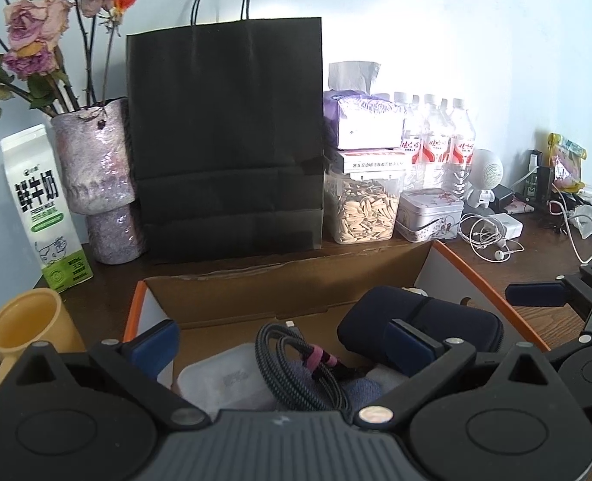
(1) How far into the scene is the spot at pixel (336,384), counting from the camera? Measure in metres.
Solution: 0.231 m
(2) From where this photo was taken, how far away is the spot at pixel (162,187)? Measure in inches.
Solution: 16.0 in
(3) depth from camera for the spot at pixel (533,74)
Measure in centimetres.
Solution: 51.8 cm
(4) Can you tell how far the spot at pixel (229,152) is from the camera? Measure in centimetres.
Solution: 40.3 cm
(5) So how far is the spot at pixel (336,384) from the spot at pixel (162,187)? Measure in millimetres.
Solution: 330 mm
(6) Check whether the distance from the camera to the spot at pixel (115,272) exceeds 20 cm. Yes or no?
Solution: yes
